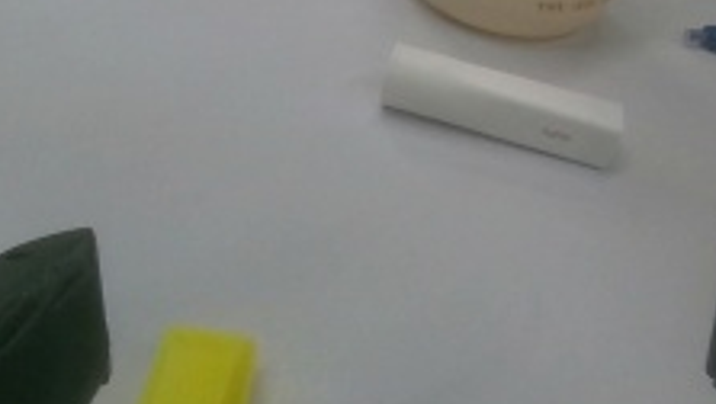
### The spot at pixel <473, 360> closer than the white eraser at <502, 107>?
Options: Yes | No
Yes

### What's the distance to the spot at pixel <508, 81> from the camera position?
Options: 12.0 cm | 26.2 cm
26.2 cm

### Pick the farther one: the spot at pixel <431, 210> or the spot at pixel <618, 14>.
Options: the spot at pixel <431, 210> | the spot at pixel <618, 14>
the spot at pixel <618, 14>

